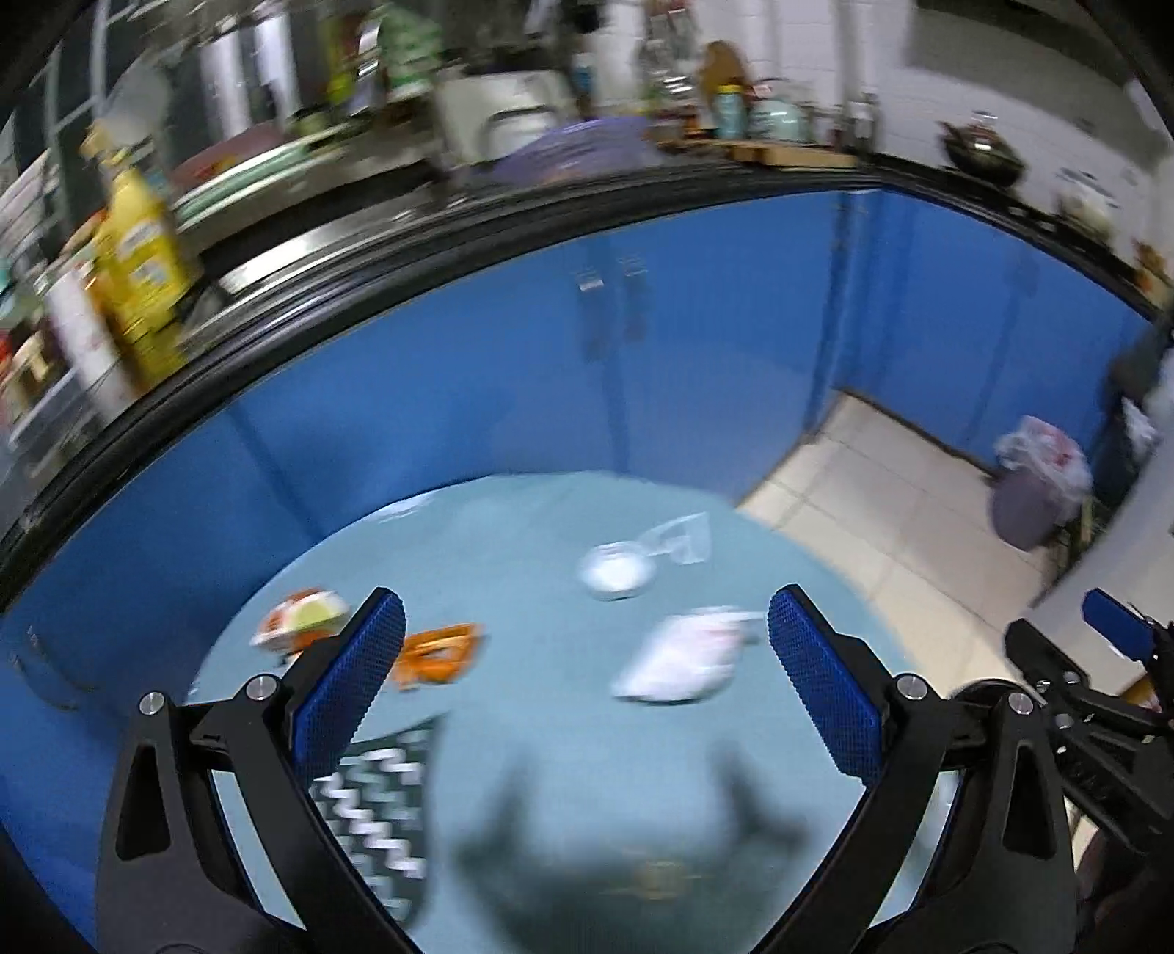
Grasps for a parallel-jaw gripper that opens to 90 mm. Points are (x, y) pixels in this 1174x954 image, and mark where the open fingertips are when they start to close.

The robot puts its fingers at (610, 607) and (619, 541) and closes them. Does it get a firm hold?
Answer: Yes

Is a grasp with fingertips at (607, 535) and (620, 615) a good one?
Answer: Yes

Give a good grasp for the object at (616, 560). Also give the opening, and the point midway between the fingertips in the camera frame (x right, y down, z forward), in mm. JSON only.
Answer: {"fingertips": [[573, 577], [661, 567]], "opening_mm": 60, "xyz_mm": [22, 66, 299]}

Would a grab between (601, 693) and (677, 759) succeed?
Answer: No

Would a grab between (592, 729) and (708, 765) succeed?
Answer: No

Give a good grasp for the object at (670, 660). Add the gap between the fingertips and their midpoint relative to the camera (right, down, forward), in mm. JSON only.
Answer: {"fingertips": [[638, 639], [733, 689]], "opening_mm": 65, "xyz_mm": [58, 110, 240]}

